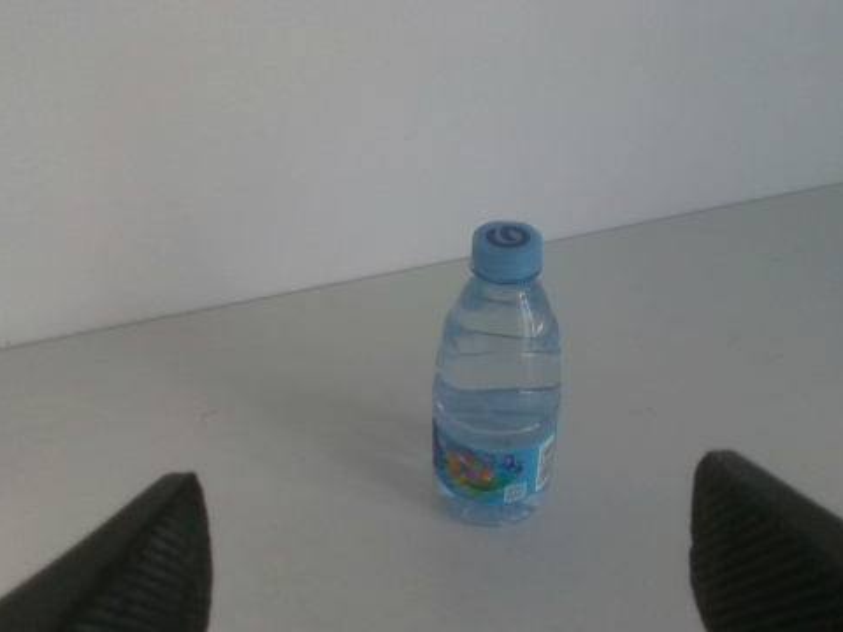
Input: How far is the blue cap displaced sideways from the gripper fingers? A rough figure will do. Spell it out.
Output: Three centimetres to the right
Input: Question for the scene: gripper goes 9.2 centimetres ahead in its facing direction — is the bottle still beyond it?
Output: Yes
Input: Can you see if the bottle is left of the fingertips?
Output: No
